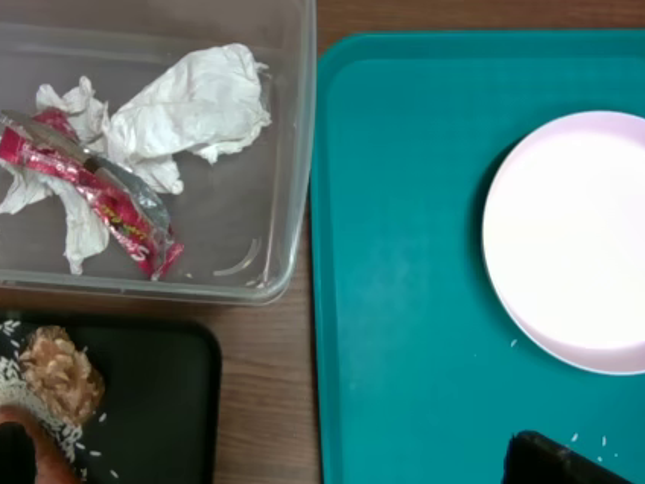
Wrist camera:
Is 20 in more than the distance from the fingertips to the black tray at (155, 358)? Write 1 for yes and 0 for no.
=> 1
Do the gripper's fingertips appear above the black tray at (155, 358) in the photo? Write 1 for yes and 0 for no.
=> 0
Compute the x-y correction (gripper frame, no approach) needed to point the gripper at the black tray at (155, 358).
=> 3.2 in to the left / 5.2 in down
